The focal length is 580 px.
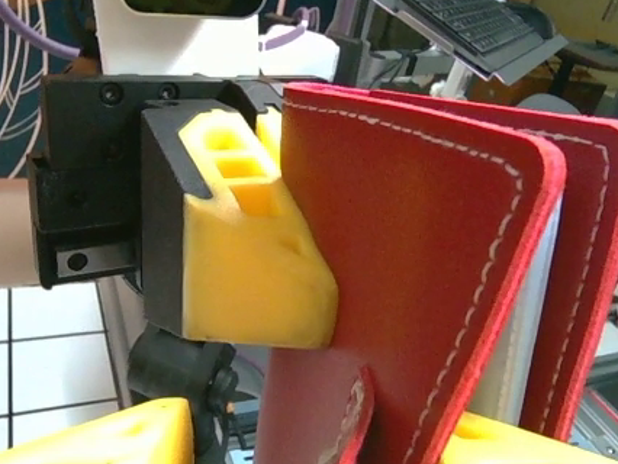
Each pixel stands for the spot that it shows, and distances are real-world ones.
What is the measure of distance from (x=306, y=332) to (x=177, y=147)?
0.05 m

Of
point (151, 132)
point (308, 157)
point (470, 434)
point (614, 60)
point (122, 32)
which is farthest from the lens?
point (614, 60)

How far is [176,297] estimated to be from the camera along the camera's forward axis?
130 millimetres

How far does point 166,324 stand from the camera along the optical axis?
5.54 inches

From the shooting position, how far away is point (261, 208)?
0.414ft

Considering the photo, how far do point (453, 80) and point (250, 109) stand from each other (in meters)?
1.27

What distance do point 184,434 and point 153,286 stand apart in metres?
0.07

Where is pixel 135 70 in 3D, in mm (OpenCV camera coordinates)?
(-51, -47, 165)

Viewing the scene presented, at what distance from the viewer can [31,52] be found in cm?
60.6

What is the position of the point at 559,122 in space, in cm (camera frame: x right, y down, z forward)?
(3.7, -1.6, 8.5)

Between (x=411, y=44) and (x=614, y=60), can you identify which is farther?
(x=614, y=60)

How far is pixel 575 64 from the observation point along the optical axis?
3.46 meters

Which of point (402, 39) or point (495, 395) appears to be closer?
point (495, 395)

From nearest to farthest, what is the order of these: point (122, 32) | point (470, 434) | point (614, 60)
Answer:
1. point (470, 434)
2. point (122, 32)
3. point (614, 60)

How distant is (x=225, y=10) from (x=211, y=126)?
0.04 metres

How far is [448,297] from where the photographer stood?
3.08 inches

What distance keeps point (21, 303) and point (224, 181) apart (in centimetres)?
62.8

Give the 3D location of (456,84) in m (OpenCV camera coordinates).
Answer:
(0.341, -0.343, 1.335)

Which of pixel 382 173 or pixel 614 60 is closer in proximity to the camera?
pixel 382 173

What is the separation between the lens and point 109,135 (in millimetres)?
158

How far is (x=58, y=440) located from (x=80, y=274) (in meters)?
0.11

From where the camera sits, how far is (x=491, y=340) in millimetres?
72

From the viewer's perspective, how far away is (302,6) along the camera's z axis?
697mm
